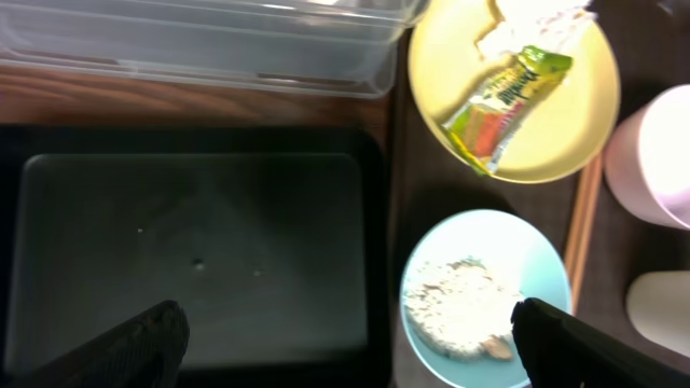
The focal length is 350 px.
which one's farther from the fingertips, the yellow plate at (562, 136) or the snack wrapper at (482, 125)?
The yellow plate.
On screen, must the snack wrapper move down or up to reach the light blue bowl at (485, 235)?
Down.
Image-space vertical direction needed to move the light blue bowl at (485, 235) onto the rice: up or down?
Down.
gripper needs to avoid the rice — move left or right?
Left.
Would the gripper be moving away from the light blue bowl at (485, 235) if it shifted to the right? Answer yes or no.
No.
